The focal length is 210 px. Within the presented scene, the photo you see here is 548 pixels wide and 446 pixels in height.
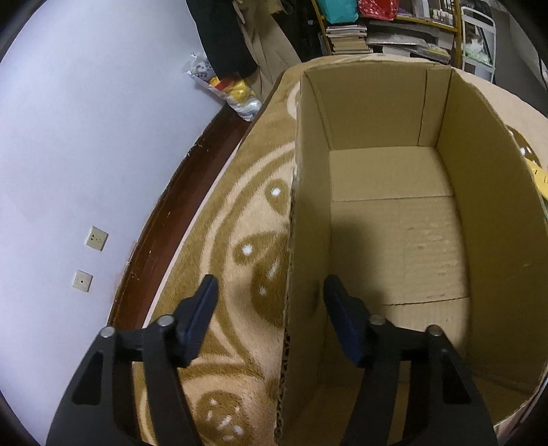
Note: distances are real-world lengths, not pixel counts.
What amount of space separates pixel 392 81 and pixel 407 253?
0.152 metres

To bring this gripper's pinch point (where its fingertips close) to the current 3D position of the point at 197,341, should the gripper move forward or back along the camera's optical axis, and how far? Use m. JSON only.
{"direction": "back", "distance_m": 0.056}

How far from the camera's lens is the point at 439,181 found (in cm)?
16.6

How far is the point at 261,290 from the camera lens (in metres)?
0.207

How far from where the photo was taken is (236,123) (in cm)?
114.5

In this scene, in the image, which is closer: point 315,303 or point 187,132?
point 315,303

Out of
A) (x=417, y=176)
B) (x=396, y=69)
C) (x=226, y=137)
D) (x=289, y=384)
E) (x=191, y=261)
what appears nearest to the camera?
(x=289, y=384)

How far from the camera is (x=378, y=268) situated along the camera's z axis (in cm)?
16.2

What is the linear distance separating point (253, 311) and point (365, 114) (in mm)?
225

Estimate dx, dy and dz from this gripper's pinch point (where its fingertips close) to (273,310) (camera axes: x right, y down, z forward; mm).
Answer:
(2, 49, 64)

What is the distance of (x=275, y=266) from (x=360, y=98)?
0.184m

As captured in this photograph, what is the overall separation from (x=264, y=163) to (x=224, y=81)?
31.81 inches

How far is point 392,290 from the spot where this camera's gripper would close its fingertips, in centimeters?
10.5

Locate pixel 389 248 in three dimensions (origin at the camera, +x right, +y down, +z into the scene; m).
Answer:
(0.103, 0.021, 0.165)

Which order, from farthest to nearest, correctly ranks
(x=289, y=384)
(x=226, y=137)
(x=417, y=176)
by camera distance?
1. (x=226, y=137)
2. (x=417, y=176)
3. (x=289, y=384)

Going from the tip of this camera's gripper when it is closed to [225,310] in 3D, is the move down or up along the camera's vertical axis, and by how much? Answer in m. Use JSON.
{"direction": "down", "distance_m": 0.058}

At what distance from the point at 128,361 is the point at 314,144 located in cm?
16.5

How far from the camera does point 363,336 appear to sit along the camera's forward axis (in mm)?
66

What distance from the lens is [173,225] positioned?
95.3cm

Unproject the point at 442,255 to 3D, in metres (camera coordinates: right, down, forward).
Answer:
(0.153, 0.028, 0.142)

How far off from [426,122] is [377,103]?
2.41 inches

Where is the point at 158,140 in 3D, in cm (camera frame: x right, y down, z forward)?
(-52.4, -38.3, 82.1)

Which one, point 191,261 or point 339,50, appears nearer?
point 191,261

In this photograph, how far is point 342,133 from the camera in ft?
0.658

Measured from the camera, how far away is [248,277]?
217mm

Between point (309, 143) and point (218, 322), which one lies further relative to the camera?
point (218, 322)

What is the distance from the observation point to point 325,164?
0.607ft
